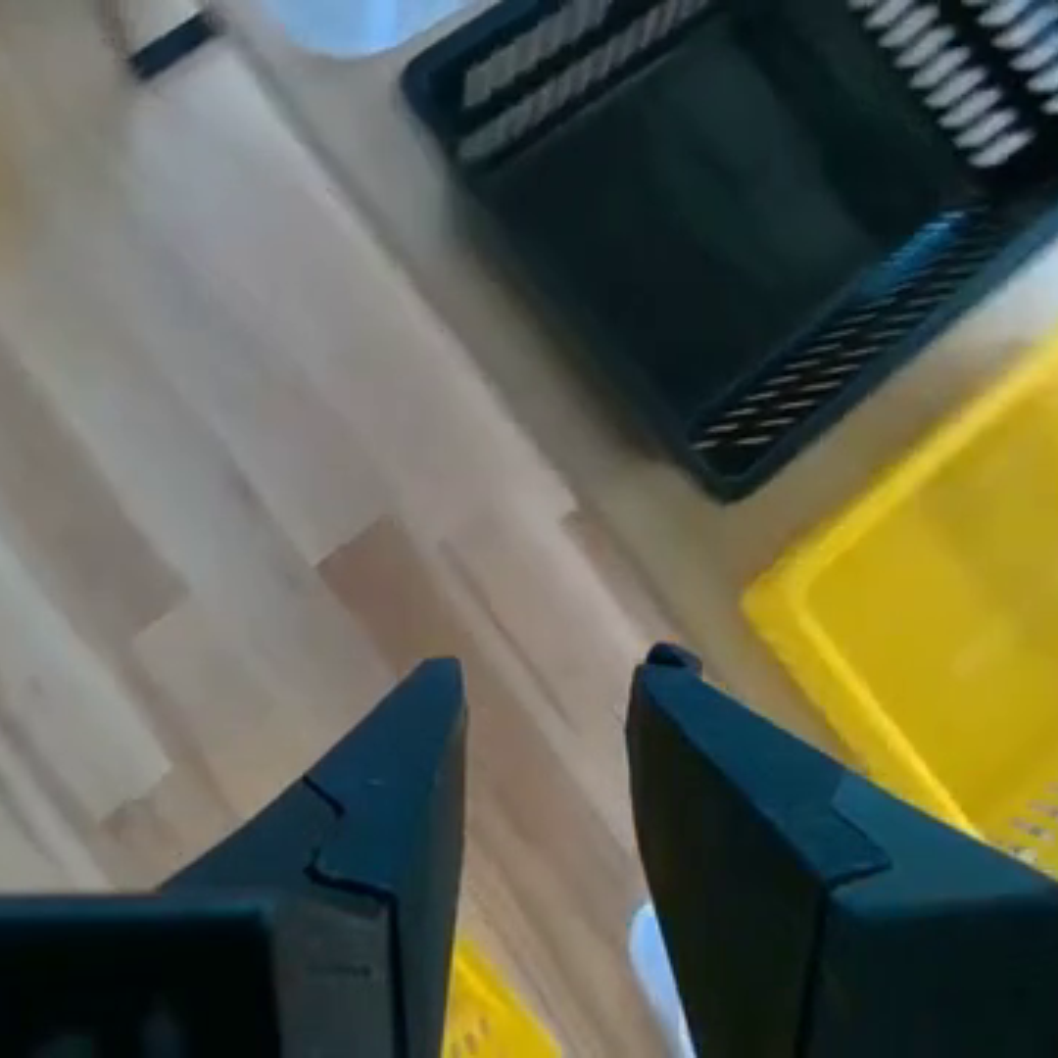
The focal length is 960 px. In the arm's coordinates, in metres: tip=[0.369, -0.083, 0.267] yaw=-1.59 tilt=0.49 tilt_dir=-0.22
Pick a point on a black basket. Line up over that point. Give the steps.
Black basket: at (768, 174)
Where the gripper would land: (411, 663)
Offset right in the image ~ 0.089 m
Offset up in the image ~ 0.137 m
Image right, in the arm's axes = (cos(yaw), sin(yaw)) = (cos(-1.59), sin(-1.59)) = (-0.019, -1.000)
Image up, in the arm's axes = (-sin(yaw), cos(yaw)) = (1.000, -0.019)
Move = offset right * image right + offset up * image up = 0.089 * (-0.019, -1.000) + 0.137 * (1.000, -0.019) = (0.135, -0.092) m
Goal = tip + move = (0.369, -0.083) + (0.135, -0.092) = (0.504, -0.175) m
Distance to move = sqrt(0.135**2 + (-0.092)**2) = 0.163 m
Lined up before moving (within 0.02 m)? 0.163 >= 0.02, so no
